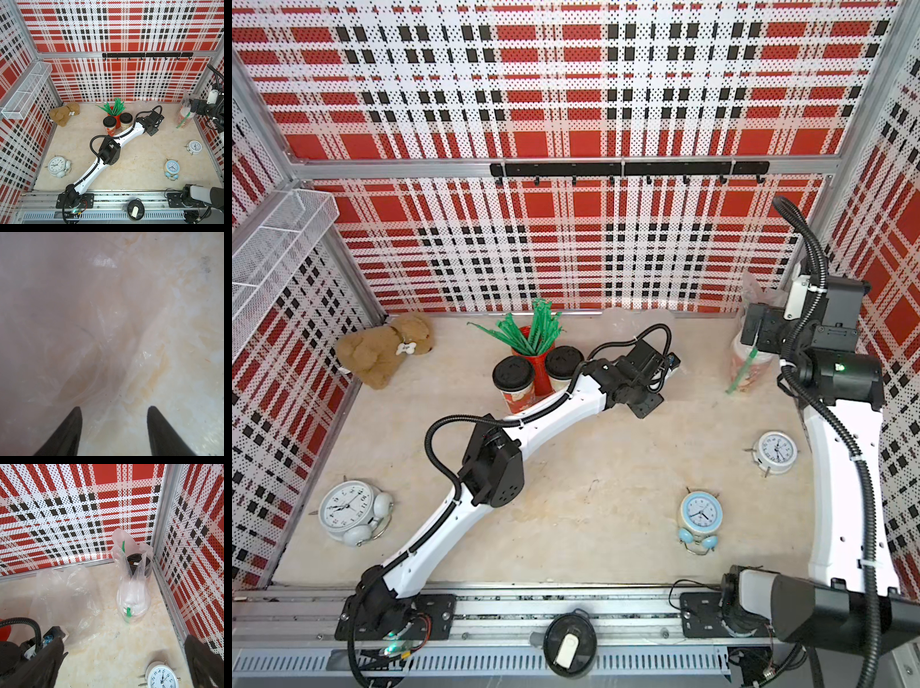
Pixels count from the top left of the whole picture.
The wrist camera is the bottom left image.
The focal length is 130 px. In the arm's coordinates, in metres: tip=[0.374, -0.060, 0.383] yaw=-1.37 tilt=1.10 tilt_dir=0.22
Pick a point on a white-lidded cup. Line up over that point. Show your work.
White-lidded cup: pixel (134, 604)
Spot straight below the gripper: (125, 666)
Offset right in the picture ≈ 0.024 m
Offset up in the picture ≈ 0.102 m
Picture right, in the arm's axes = (cos(yaw), sin(yaw)) = (cos(-1.37), sin(-1.37)) = (0.199, -0.980)
Picture up, in the arm's axes = (-sin(yaw), cos(yaw)) = (0.980, 0.199)
Move = offset right · picture right + offset up · picture up = 0.024 · (0.199, -0.980) + 0.102 · (0.980, 0.199) = (0.105, -0.003) m
Target = tip + move = (0.374, -0.060) + (0.105, -0.003) = (0.479, -0.063) m
Length of the move = √(0.105² + (-0.003)²) = 0.105 m
Lined up before moving (within 0.02 m)? 0.105 ≥ 0.02, so no
